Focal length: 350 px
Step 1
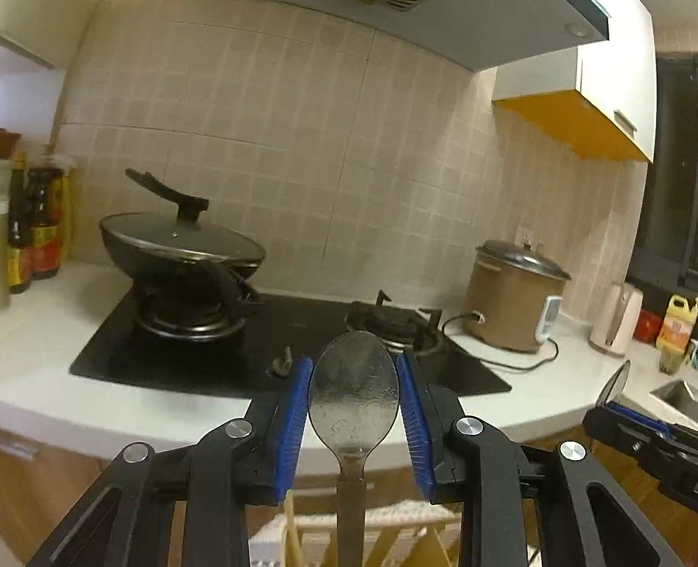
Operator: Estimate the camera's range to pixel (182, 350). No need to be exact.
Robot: That's 483mm.
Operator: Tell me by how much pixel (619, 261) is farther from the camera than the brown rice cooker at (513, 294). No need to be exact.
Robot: Around 325mm deeper.
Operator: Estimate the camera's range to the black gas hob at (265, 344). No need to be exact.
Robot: The camera is 575mm from the black gas hob at (265, 344).
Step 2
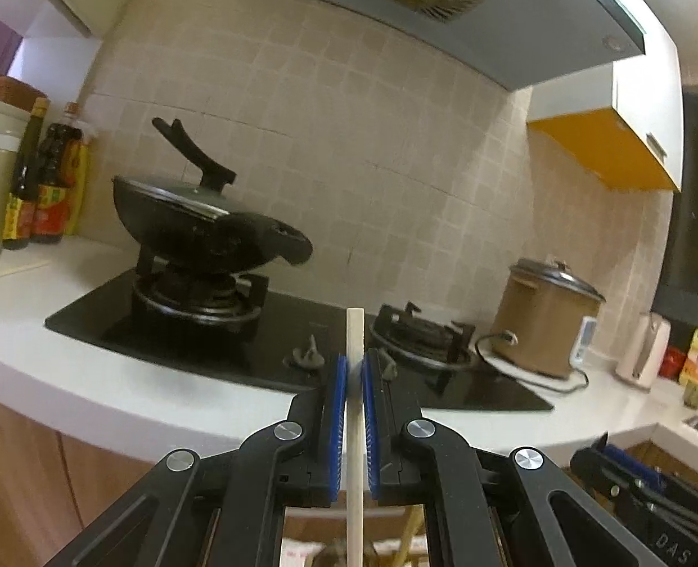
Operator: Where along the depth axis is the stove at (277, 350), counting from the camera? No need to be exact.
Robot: Estimated at 442mm.
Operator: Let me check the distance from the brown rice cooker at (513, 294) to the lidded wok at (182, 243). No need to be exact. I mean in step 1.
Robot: Looks like 715mm.
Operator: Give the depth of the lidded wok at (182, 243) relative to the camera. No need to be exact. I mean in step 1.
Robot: Roughly 448mm from the viewpoint.
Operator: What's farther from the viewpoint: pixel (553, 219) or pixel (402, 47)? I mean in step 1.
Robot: Probably pixel (553, 219).
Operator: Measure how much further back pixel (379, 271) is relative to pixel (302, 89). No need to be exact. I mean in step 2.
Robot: Close to 153mm.
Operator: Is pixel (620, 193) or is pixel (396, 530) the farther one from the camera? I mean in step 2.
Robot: Pixel (620, 193).
